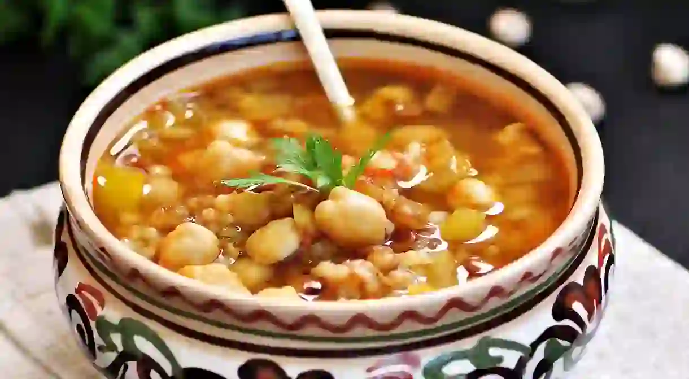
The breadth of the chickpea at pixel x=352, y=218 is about 1.1 centimetres.
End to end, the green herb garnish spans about 3.6 centimetres.
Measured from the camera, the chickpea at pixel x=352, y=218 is 27.2 centimetres away.
